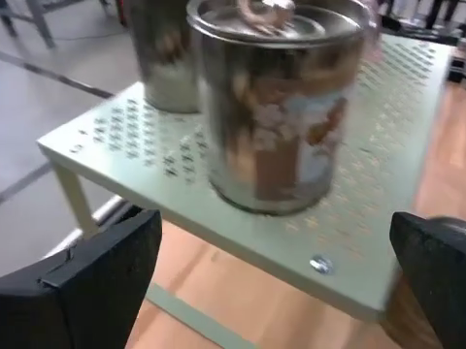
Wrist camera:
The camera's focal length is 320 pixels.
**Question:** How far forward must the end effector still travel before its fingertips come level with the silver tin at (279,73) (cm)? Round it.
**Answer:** 4 centimeters in the pointing direction.

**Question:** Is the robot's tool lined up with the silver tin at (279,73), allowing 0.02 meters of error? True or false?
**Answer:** false

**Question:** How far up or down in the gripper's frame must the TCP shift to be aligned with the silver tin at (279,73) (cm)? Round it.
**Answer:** It's 5 centimeters up.

